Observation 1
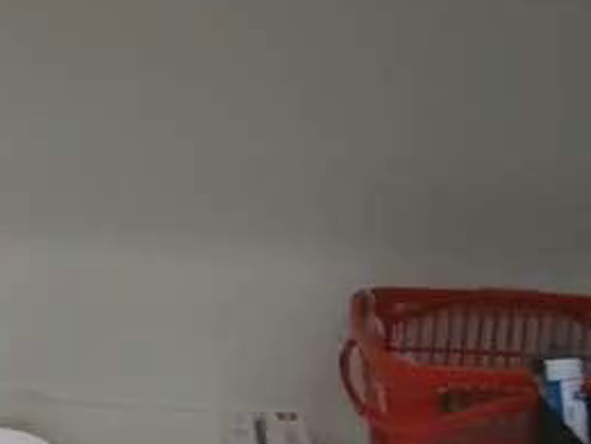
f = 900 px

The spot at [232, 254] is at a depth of 694 millimetres.
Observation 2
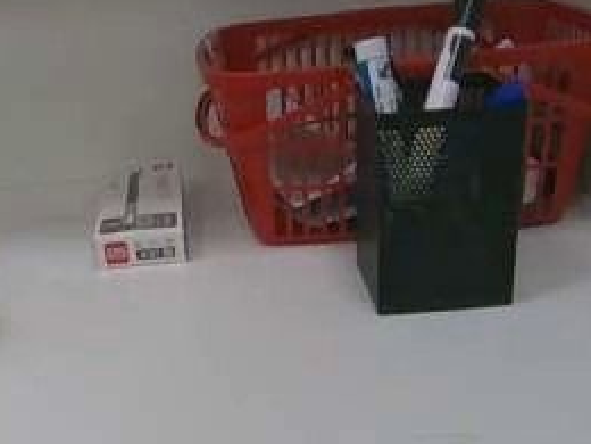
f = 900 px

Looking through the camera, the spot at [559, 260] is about 549 millimetres away.
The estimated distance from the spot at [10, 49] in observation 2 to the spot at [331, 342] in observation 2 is 385 millimetres.
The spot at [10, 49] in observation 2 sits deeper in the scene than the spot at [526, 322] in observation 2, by 213 millimetres.
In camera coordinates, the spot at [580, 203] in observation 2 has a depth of 625 millimetres.
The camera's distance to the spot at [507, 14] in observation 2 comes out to 694 millimetres.
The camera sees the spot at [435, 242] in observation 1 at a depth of 698 millimetres.
